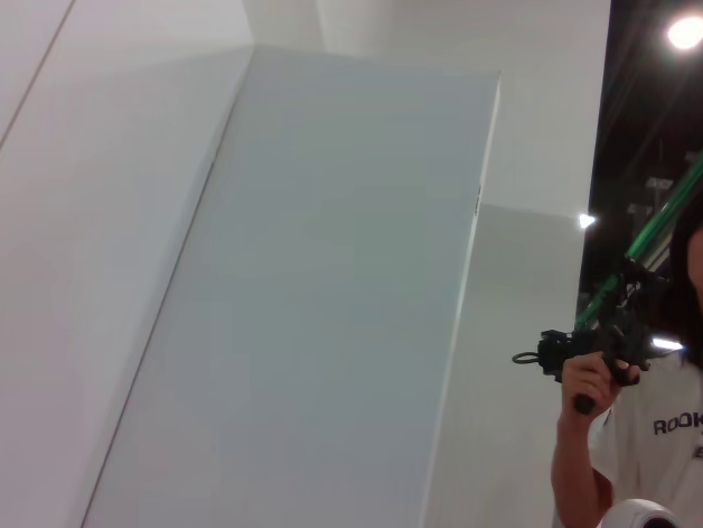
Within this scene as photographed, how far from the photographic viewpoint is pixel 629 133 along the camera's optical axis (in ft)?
14.801

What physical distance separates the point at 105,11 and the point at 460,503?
141.1 centimetres

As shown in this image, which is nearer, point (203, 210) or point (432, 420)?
point (432, 420)

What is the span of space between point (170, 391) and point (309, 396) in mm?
172

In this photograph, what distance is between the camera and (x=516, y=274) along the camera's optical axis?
6.427 feet

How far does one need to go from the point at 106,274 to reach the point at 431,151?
466 mm

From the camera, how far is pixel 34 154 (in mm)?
603

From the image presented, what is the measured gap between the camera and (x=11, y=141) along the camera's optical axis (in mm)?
573

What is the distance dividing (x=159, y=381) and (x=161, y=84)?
1.178ft

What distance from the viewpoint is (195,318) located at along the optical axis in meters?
0.876

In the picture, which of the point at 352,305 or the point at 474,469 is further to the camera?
the point at 474,469

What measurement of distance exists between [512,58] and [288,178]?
159.4 centimetres

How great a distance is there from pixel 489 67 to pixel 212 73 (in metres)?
1.567

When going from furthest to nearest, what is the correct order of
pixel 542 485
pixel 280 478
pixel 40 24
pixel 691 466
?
1. pixel 542 485
2. pixel 691 466
3. pixel 280 478
4. pixel 40 24

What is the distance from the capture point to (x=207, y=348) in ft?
2.828

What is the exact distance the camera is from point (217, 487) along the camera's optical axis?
804 millimetres

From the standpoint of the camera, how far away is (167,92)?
31.94 inches

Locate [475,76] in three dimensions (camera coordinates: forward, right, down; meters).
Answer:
(1.010, 0.182, -0.275)

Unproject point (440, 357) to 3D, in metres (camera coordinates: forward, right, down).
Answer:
(0.849, 0.111, 0.116)

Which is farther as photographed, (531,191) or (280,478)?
(531,191)

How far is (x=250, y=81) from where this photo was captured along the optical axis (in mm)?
1016

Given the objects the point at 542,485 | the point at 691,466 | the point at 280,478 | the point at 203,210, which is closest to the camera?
the point at 280,478

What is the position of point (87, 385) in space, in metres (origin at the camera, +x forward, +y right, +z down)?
(0.755, -0.291, 0.134)
